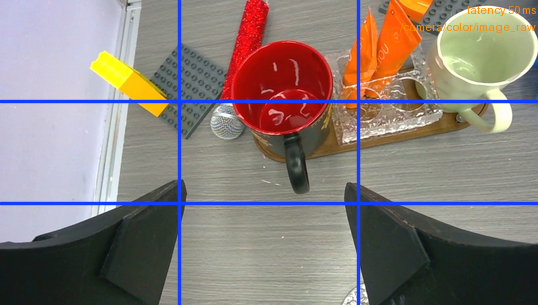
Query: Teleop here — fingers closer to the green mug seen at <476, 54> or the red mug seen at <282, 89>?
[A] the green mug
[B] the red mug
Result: B
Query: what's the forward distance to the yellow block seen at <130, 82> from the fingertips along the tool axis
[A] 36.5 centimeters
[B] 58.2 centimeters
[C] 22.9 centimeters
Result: C
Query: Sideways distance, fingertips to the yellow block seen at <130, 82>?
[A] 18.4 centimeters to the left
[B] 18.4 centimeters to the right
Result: A
